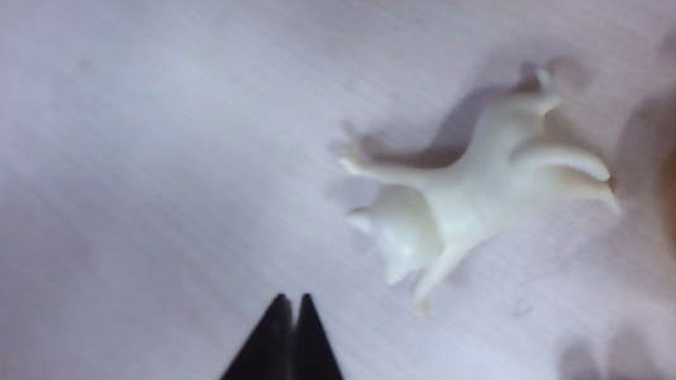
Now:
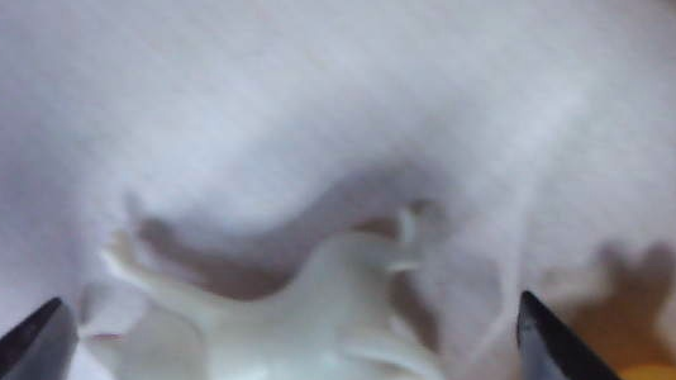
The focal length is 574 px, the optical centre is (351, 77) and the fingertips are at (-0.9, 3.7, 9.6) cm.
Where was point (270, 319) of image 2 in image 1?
[462, 167]
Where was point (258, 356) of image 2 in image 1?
[461, 193]
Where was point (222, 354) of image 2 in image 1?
[435, 198]
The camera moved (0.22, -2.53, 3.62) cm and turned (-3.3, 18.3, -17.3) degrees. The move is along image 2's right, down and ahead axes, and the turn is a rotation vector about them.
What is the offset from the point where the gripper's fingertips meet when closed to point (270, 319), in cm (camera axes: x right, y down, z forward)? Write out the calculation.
Match in image 1: (462, 167)
Lens distortion: small
Without the rotation = (462, 167) rotated by (3.3, -18.3, 17.3) degrees = (253, 134)
Parallax in y = 134 - 319 = -185 px
Pixels from centre = 134 - 77 = 57 px
Depth = (focal length * move down - pixels from centre * move ahead) / parallax = (574 * (-2.53) - 57 * 3.62) / (-185) = (-1452.22 - 206.34) / (-185) = -1658.56 / (-185) = 9.0 cm
Right of the camera = (x - centre x) * depth / focal length = (270 - 351) * 9.0 / 574 = -1.3 cm
Down from the camera = (y - centre y) * depth / focal length = (319 - 77) * 9.0 / 574 = 3.8 cm
From the fingertips = (right, down, depth) - fingertips = (-1.3, 3.8, 9.0) - (-0.9, 3.7, 9.6) = (-0.4, 0.1, -0.6) cm
Between the fingers? yes
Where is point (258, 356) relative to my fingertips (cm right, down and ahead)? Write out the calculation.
Match in image 1: (461, 193)
Lens distortion: small
Without the rotation = (461, 193) rotated by (3.3, -18.3, 17.3) degrees = (244, 159)
Parallax in y = 159 - 356 = -197 px
Pixels from centre = 159 - 77 = 82 px
Depth = (focal length * move down - pixels from centre * move ahead) / parallax = (574 * (-2.53) - 82 * 3.62) / (-197) = (-1452.22 - 296.84) / (-197) = -1749.06 / (-197) = 8.9 cm
Right of the camera = (x - centre x) * depth / focal length = (258 - 351) * 8.9 / 574 = -1.4 cm
Down from the camera = (y - centre y) * depth / focal length = (356 - 77) * 8.9 / 574 = 4.3 cm
From the fingertips = (right, down, depth) - fingertips = (-1.4, 4.3, 8.9) - (-0.9, 3.7, 9.6) = (-0.5, 0.6, -0.7) cm
Between the fingers? yes
